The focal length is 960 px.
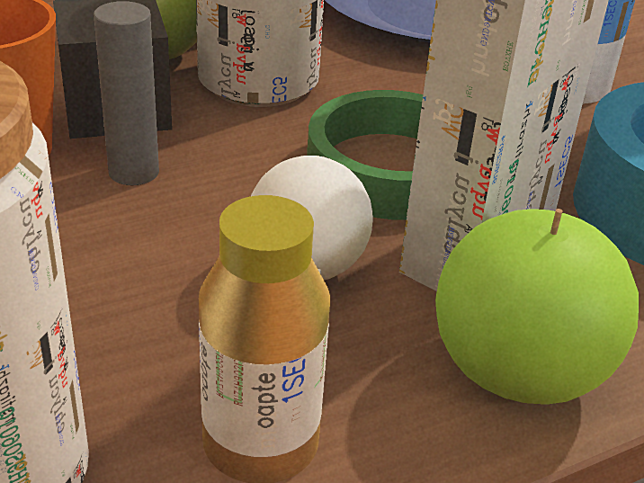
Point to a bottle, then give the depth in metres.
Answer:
(263, 343), 0.306 metres

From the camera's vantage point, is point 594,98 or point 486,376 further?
point 594,98

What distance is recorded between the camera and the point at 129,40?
0.447 m

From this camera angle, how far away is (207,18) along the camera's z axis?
1.777 feet

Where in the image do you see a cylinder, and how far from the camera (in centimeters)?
(128, 91), 46.2 centimeters

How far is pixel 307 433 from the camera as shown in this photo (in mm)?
343

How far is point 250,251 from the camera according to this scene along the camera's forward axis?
293 mm

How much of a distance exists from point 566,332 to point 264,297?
114 mm

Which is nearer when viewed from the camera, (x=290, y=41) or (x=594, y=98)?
(x=290, y=41)

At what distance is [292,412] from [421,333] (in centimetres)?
10.5

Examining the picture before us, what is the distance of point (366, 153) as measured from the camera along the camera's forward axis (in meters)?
0.533

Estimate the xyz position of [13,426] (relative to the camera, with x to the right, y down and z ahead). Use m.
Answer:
(-0.093, 0.056, 0.287)

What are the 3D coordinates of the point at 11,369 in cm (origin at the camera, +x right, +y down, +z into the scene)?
(-9.0, 3.7, 27.5)

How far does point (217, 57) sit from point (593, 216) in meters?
0.228

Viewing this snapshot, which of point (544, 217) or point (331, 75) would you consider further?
point (331, 75)

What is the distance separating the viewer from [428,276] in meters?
0.439

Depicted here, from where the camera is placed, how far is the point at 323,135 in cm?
49.9

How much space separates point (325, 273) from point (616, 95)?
19.5 cm

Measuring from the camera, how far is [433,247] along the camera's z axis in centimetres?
42.8
